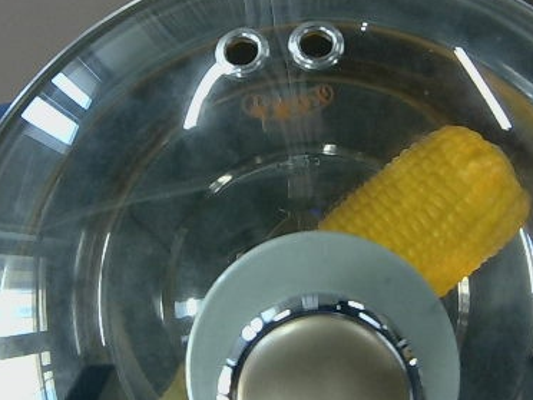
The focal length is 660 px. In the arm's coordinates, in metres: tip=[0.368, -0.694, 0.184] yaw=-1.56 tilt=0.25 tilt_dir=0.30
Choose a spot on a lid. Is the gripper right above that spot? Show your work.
Lid: at (50, 244)
Going straight down, the gripper lands at: (315, 373)
Error right in the picture ≈ -0.095 m
Error up in the picture ≈ 0.030 m
Picture right, in the arm's axes = (cos(yaw), sin(yaw)) = (cos(-1.56), sin(-1.56)) = (0.011, -1.000)
Picture up, in the arm's axes = (-sin(yaw), cos(yaw)) = (1.000, 0.011)
Move = error right × picture right + error up × picture up = -0.095 × (0.011, -1.000) + 0.030 × (1.000, 0.011) = (0.029, 0.095) m
New position = tip + move = (0.368, -0.694) + (0.029, 0.095) = (0.397, -0.599) m
Distance to move = √(0.029² + 0.095²) = 0.099 m
Lined up (within 0.02 m)? 0.099 ≥ 0.02, so no
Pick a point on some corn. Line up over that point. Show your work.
Corn: at (449, 201)
Going straight down, the gripper lands at: (315, 373)
Error right in the picture ≈ 0.049 m
Error up in the picture ≈ 0.043 m
Picture right, in the arm's axes = (cos(yaw), sin(yaw)) = (cos(-1.56), sin(-1.56)) = (0.011, -1.000)
Picture up, in the arm's axes = (-sin(yaw), cos(yaw)) = (1.000, 0.011)
Move = error right × picture right + error up × picture up = 0.049 × (0.011, -1.000) + 0.043 × (1.000, 0.011) = (0.044, -0.049) m
New position = tip + move = (0.368, -0.694) + (0.044, -0.049) = (0.412, -0.743) m
Distance to move = √(0.044² + (-0.049)²) = 0.066 m
Lined up before the move (within 0.02 m)? 0.066 ≥ 0.02, so no
